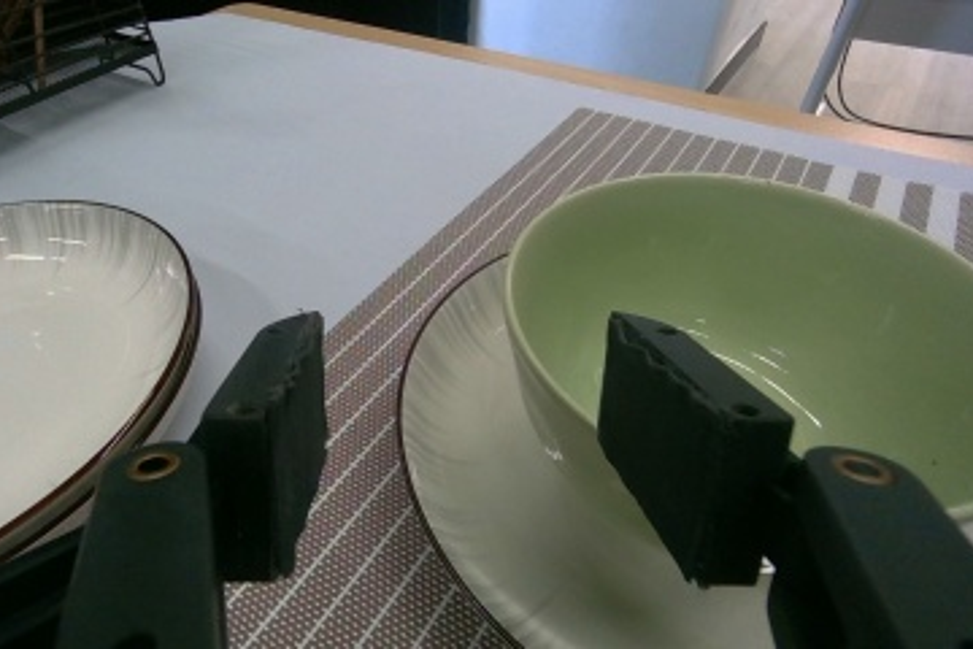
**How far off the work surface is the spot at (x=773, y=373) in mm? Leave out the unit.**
23

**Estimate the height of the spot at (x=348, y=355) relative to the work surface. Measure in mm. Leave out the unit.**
0

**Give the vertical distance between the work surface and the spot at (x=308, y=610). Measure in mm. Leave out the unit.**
0

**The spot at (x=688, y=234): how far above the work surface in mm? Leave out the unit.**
57

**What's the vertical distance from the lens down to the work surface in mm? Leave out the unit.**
174

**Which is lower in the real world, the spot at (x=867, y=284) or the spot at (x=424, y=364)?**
spot at (x=424, y=364)

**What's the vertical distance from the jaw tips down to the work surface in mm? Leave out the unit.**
91

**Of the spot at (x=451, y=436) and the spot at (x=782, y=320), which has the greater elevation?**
spot at (x=782, y=320)

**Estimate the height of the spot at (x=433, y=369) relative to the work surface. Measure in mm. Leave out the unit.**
27

